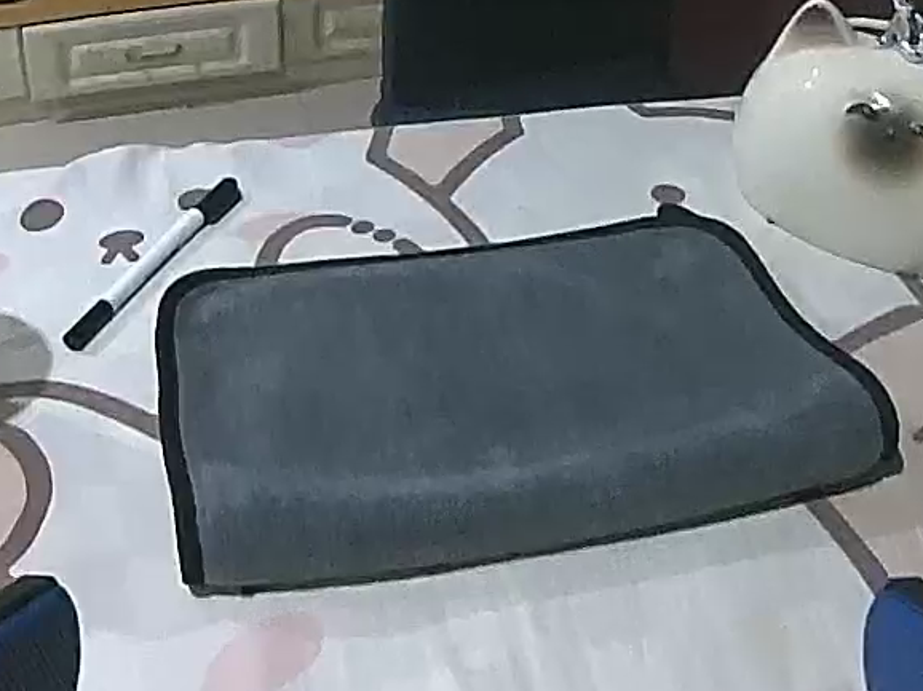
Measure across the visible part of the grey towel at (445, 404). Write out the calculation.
True span ≈ 30.1 cm
Edges: (163, 443), (840, 351)
Span in pixels = √((840 - 163)² + (443 - 351)²) = 683 px
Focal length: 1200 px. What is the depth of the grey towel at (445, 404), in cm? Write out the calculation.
Distance from the camera = focal length × true span / span in pixels = 1200 × 30.1 / 683 = 52.9 cm
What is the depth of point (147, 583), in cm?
43.7
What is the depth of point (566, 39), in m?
1.392
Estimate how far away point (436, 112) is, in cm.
137.3
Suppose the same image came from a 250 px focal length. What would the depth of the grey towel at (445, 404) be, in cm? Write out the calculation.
Distance from the camera = focal length × true span / span in pixels = 250 × 30.1 / 683 = 11.0 cm
